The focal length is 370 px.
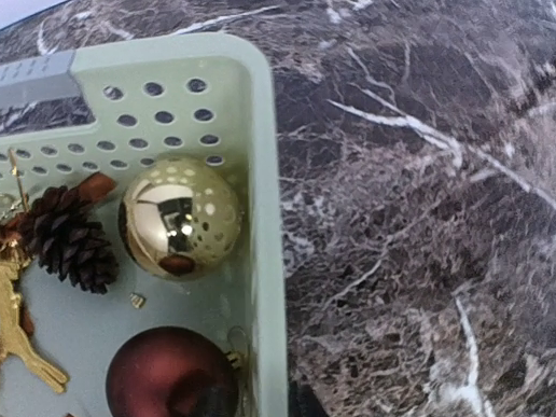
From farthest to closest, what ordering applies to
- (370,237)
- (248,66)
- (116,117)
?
(370,237) > (116,117) > (248,66)

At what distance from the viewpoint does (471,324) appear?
15.7 cm

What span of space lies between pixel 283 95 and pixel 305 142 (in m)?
0.033

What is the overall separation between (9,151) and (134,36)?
0.125 meters

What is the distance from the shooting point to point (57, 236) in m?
0.134

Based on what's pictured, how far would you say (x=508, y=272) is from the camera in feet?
0.546

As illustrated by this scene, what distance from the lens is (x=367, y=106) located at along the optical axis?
0.198m

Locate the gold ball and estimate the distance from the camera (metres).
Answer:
(179, 216), 0.121 metres

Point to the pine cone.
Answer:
[70, 236]

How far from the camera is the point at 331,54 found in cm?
21.2

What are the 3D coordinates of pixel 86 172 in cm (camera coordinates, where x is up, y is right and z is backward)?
(1.7, -8.8, -15.5)

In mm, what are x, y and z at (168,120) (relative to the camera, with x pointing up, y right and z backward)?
(33, -40, -129)

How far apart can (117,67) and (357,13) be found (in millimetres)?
187

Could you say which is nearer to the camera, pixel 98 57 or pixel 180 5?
pixel 98 57

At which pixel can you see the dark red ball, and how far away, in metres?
[165,383], 0.102 metres

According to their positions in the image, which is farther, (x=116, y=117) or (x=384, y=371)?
(x=384, y=371)

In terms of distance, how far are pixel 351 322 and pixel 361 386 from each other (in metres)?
0.029

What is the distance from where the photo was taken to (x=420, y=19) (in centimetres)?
22.9

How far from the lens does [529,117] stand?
20.3 centimetres

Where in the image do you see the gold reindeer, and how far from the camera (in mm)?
(4, 318), 141 mm

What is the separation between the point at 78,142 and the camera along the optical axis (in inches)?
5.32
